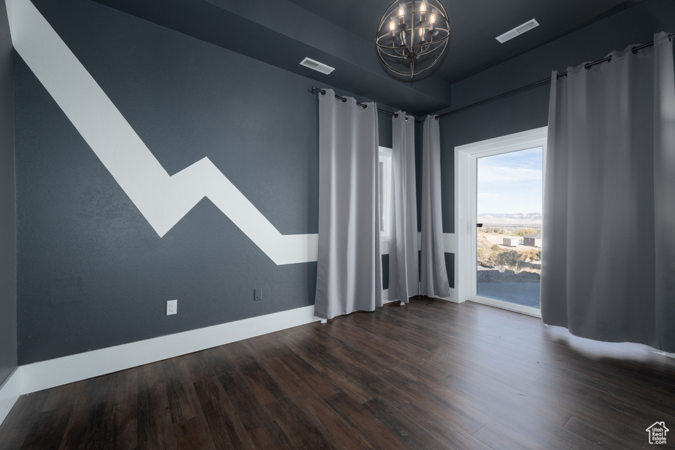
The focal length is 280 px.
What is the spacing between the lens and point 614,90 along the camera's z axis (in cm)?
243

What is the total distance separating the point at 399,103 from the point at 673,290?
3178 millimetres

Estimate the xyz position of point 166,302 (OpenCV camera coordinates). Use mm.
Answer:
(-1383, 629, 2268)

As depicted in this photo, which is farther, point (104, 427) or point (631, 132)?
point (631, 132)

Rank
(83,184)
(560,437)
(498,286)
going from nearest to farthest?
(560,437)
(83,184)
(498,286)

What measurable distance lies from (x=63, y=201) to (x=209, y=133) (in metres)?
1.14

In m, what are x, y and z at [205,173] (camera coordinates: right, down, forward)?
(-1.15, -0.45, 2.46)

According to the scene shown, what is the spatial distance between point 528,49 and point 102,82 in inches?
159

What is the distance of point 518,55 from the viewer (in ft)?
10.4

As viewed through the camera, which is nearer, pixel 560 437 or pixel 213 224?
pixel 560 437

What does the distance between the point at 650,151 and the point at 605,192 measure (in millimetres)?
409

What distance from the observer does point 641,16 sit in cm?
237

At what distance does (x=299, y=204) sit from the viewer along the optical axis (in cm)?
303

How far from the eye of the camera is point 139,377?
200 cm

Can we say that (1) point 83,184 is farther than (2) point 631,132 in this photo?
No

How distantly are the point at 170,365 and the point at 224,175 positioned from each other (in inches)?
63.2

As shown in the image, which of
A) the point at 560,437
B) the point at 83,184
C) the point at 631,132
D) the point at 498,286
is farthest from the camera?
the point at 498,286

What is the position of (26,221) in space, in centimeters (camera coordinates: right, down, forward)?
(-203, -2, 182)

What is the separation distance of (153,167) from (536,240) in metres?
3.95

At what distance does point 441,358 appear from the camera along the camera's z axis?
2.25 m

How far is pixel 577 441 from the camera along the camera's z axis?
4.59 feet

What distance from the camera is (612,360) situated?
2213 millimetres

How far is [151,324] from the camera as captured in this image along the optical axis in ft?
7.23
